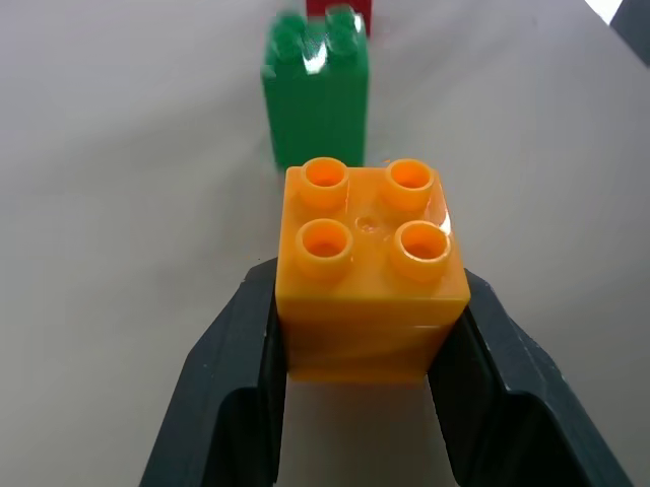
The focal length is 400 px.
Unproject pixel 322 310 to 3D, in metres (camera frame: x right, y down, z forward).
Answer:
(0.000, 0.011, 0.068)

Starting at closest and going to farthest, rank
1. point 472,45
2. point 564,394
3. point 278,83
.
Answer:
point 564,394 < point 278,83 < point 472,45

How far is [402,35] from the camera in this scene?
0.186m

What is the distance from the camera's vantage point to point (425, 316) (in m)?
0.069

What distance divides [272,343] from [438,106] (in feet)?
0.410

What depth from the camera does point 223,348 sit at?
0.062 meters

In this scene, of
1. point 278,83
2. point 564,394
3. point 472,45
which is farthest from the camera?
point 472,45

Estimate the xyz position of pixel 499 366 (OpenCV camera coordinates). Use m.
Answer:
(0.026, 0.019, 0.060)

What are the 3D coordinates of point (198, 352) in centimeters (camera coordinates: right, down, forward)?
(-2.0, 1.7, 6.2)

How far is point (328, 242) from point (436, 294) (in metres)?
0.020

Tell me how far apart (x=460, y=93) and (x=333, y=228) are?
0.118 meters

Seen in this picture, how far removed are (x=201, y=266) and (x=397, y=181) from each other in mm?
61

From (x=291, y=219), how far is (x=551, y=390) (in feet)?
0.171

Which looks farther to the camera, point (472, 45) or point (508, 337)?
point (472, 45)

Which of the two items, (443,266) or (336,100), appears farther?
(336,100)

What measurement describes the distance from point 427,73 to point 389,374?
0.133 m

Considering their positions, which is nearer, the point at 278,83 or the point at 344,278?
the point at 344,278

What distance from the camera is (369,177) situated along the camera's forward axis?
0.088 metres

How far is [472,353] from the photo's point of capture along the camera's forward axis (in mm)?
65

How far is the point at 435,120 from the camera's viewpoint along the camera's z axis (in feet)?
0.489

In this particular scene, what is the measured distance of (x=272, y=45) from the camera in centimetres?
11.7

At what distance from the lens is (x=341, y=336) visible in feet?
0.243

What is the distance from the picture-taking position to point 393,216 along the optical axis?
79 millimetres
